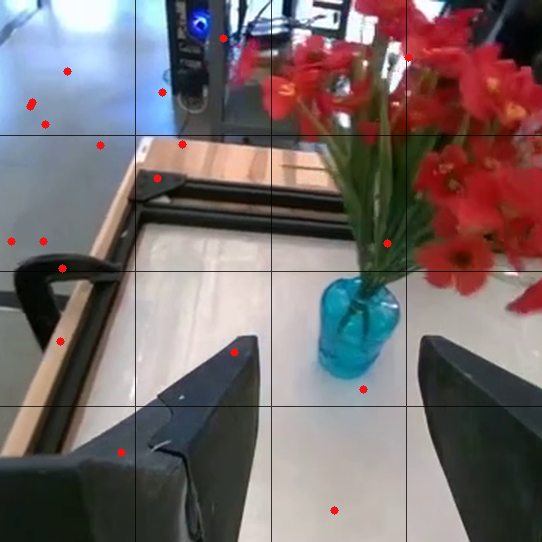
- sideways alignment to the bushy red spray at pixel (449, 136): right 6.8 cm
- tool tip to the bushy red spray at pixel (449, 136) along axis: 16.1 cm
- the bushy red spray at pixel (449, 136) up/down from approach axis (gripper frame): up 3.7 cm
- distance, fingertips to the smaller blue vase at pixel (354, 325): 28.8 cm
